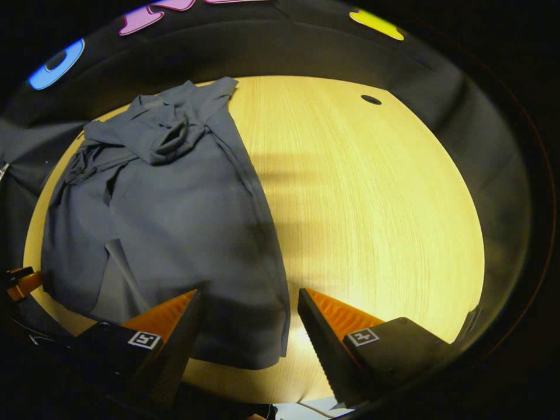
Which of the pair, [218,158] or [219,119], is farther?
[219,119]

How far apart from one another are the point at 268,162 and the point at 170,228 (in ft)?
0.48

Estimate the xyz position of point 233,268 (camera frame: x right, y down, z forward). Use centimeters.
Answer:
(-3.8, 5.5, 14.6)

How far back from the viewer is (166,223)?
0.542 feet

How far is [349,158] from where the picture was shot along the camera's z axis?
0.24 metres

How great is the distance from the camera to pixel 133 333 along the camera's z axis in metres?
0.05

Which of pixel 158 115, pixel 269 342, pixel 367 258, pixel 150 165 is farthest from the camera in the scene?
pixel 158 115

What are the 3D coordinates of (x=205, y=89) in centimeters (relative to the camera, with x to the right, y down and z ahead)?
(-16.6, -34.1, 34.3)

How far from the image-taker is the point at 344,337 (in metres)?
0.07

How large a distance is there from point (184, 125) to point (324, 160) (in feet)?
0.64

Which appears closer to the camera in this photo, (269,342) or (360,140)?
(269,342)

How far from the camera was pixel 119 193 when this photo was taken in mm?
182

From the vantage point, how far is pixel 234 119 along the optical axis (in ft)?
0.93

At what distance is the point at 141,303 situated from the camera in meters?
0.12

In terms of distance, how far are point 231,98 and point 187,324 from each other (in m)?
0.44

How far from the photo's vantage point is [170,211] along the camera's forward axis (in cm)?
17.2

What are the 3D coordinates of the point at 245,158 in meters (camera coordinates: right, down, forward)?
(-0.039, -0.068, 0.210)

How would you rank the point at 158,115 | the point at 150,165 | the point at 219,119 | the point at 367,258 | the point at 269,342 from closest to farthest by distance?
the point at 269,342, the point at 367,258, the point at 150,165, the point at 219,119, the point at 158,115

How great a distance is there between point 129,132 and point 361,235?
0.39 m

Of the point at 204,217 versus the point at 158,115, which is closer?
the point at 204,217

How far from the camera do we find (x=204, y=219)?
0.17 m

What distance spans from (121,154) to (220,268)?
0.28 meters

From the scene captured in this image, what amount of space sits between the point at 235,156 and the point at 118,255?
18.9 centimetres
